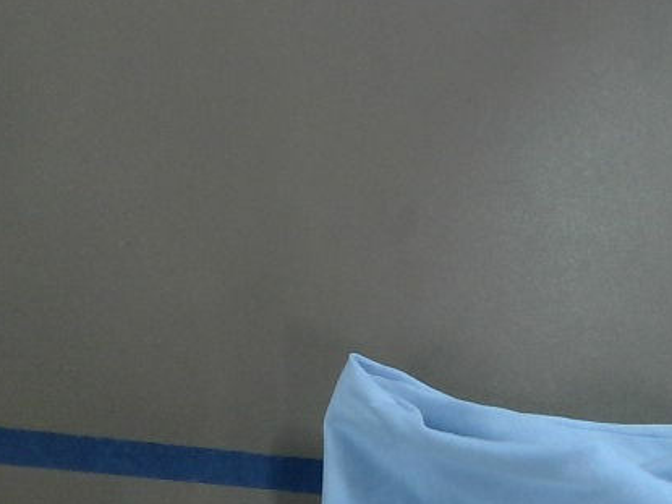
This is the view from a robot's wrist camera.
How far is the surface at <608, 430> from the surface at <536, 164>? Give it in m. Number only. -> 0.100
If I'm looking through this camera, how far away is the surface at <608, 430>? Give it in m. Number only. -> 0.229
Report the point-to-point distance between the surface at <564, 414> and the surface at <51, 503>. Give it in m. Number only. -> 0.156
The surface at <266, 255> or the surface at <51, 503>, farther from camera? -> surface at <266, 255>
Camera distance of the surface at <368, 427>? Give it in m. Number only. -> 0.218
